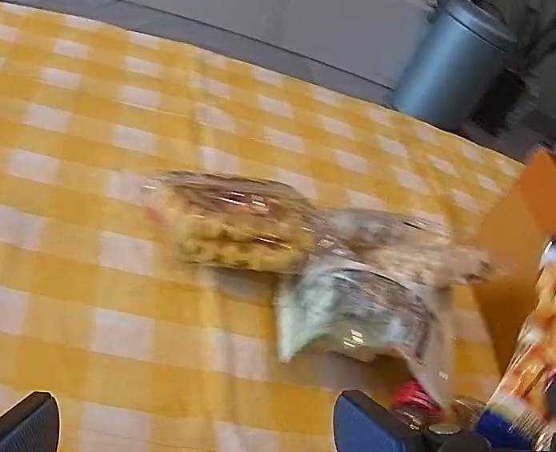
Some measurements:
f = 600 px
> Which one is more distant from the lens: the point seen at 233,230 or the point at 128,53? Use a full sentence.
Out of the point seen at 233,230 and the point at 128,53, the one further from the camera is the point at 128,53.
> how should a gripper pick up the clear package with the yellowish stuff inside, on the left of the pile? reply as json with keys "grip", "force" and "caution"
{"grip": "close the fingers across the narrower side of the package, near its middle", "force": "gentle", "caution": "the wrapper looks shiny and may slip, and the contents could get crushed; watch for the other packages touching its right side"}
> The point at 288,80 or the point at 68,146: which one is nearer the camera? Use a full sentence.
The point at 288,80 and the point at 68,146 differ in depth, and the closer of them is the point at 68,146.
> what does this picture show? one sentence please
a blurry close-up of some clear plastic packages lying on a yellow and white checkered tablecloth, with dark gripper tips poking in at the bottom.
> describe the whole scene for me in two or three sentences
a table covered in a yellow and white checked cloth has a little heap of see-through packages near the middle, one with yellowish contents. on the right there's something orange with flat sides and a colourful package partly cut off by the edge, and a blue-grey cylinder stands at the top right, past the cloth. the shot is a bit blurry, and two dark gripper tips show along the bottom.
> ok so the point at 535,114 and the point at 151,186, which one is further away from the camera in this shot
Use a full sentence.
Of the point at 535,114 and the point at 151,186, the one sitting further away is the point at 535,114.
